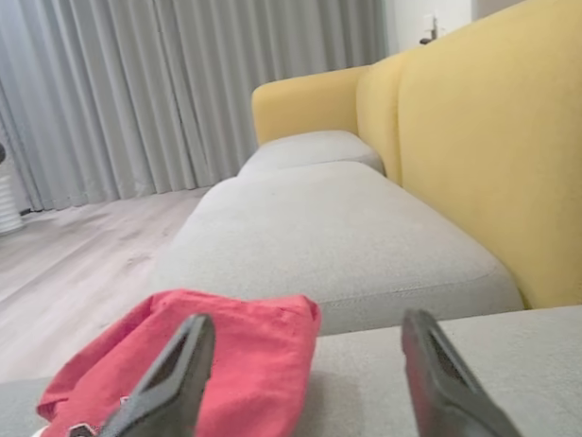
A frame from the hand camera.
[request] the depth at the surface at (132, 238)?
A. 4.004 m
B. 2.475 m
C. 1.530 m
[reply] B.
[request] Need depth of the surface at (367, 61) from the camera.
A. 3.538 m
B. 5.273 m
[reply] A.
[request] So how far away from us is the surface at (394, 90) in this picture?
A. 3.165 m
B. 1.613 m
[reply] B.
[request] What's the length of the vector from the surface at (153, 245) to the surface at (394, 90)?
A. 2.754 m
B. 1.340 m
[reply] B.
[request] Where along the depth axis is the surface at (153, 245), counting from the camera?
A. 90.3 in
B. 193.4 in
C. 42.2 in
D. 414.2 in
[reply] A.
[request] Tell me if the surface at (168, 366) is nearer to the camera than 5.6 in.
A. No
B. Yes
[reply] B.
